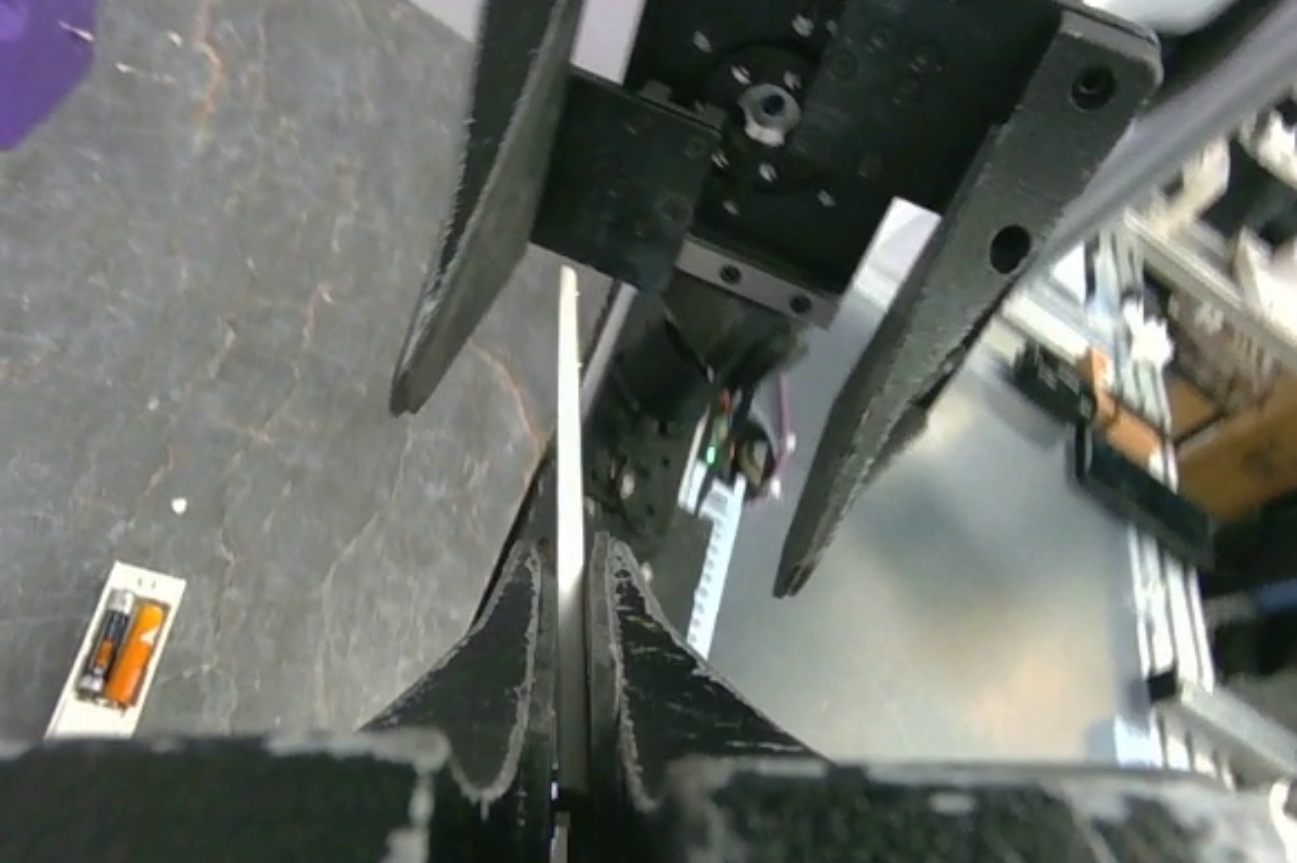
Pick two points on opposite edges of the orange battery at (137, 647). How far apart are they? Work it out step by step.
Physical size: about 4.3 cm
Opposite edges: (116, 706), (155, 602)
Apparent size = sqrt((155 - 116)^2 + (706 - 602)^2) = 111 px
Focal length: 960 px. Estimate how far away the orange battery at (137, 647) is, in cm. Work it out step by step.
Depth = focal length * physical size / apparent size = 960 * 4.3 / 111 = 37.2 cm
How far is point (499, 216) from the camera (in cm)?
21.2
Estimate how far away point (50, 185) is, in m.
0.499
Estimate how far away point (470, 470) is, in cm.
53.9
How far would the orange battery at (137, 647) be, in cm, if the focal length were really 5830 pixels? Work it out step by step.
Depth = focal length * physical size / apparent size = 5830 * 4.3 / 111 = 225.8 cm
